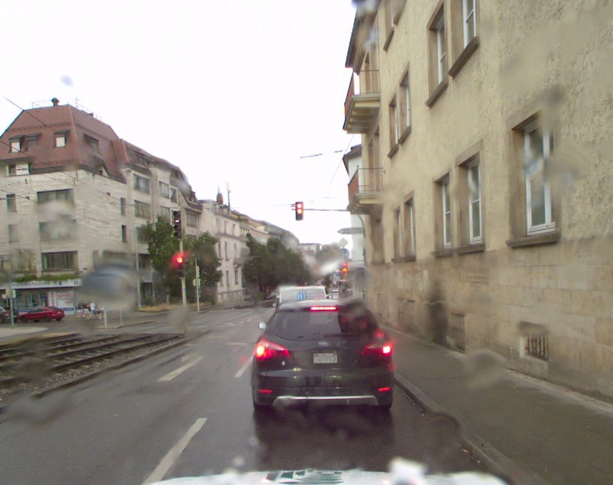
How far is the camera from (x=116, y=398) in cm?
690

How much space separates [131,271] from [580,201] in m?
54.8

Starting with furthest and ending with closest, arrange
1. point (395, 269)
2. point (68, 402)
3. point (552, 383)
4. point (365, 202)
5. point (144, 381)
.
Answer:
point (365, 202) → point (395, 269) → point (144, 381) → point (68, 402) → point (552, 383)

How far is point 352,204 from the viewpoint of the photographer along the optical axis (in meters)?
21.0

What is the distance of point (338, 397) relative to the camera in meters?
5.11

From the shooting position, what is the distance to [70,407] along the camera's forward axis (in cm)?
646

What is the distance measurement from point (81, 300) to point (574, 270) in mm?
50410

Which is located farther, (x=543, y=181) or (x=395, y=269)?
(x=395, y=269)

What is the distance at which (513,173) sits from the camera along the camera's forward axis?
7.72m

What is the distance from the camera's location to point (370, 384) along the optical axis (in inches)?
209

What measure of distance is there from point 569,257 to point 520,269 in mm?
1364

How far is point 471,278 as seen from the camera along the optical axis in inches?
375

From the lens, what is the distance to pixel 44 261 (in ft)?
158

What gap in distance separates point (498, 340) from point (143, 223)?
54943mm

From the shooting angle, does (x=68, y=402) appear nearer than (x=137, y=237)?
Yes

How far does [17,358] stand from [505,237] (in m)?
14.2

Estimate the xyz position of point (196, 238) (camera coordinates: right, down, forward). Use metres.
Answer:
(-15.47, -0.38, 65.20)

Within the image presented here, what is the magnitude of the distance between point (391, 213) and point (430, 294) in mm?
5848

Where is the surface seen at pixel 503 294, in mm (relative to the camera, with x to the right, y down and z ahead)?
(3356, 900, 7970)

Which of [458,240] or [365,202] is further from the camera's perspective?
[365,202]

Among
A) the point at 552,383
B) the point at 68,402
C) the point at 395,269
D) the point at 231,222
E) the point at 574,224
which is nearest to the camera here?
the point at 574,224

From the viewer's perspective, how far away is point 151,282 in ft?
195

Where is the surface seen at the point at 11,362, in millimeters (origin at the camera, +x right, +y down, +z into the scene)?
(-8805, 3516, 13347)
